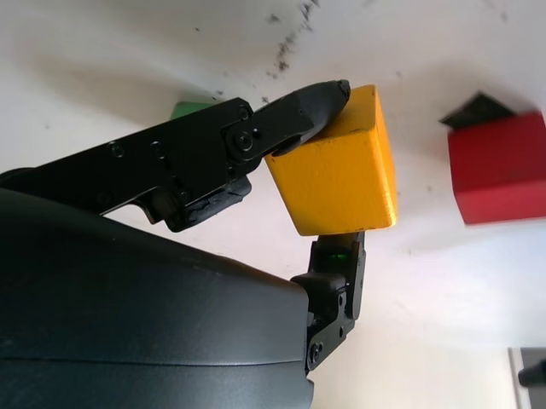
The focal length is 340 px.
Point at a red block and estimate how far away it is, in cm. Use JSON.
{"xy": [497, 158], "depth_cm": 18.6}
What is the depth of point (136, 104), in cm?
23.7
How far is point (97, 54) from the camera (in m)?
0.20
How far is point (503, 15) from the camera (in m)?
0.15
